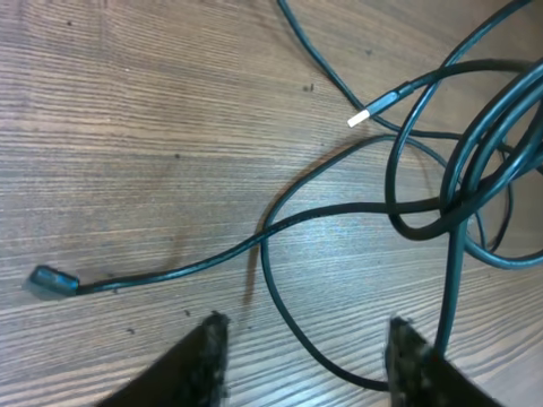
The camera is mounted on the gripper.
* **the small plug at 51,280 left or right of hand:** left
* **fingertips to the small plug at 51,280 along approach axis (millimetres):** 84
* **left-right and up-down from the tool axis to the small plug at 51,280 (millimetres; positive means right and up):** [-137, -49]
